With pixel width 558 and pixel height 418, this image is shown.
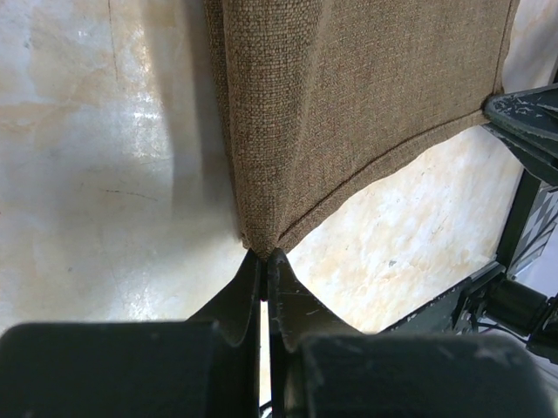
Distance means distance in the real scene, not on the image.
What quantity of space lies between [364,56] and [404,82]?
4.0 cm

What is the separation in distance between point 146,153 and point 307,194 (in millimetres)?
79

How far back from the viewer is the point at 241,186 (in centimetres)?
13.6

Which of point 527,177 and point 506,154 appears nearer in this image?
point 506,154

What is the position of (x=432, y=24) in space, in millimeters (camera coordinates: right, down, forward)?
(77, -93, 192)

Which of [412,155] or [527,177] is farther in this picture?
[527,177]

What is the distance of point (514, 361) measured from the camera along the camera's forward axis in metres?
0.03

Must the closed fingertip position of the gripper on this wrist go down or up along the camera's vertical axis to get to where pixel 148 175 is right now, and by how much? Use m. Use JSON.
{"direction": "up", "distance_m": 0.031}

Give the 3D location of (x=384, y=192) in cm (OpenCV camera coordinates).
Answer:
(6.6, -1.0, 24.0)

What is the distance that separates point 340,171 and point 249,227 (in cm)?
6.7

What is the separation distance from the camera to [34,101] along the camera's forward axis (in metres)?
0.10

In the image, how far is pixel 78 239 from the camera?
11.8 cm

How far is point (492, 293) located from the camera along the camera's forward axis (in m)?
0.51

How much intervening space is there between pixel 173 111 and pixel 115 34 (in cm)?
2.9

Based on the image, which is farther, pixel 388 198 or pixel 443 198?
pixel 443 198

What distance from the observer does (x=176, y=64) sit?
0.383ft

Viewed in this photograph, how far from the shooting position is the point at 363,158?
0.20 metres

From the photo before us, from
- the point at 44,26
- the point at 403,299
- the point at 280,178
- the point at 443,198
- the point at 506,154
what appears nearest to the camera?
the point at 44,26

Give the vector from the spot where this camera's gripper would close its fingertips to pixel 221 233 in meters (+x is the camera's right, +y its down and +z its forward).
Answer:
(-0.020, -0.009, 0.010)

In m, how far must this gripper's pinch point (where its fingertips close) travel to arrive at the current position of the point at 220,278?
0.03

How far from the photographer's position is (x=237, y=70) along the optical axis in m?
0.12

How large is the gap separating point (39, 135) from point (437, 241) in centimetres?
32.3

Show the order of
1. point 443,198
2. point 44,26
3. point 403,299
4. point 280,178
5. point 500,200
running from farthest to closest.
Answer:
point 500,200 > point 403,299 > point 443,198 > point 280,178 > point 44,26

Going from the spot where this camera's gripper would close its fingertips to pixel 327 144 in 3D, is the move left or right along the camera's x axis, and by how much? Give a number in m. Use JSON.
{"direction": "right", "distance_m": 0.027}

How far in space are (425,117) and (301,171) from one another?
10.3 centimetres

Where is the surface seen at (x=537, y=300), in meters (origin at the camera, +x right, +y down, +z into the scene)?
(0.329, 0.116, 0.485)

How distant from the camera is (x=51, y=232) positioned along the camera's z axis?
111mm
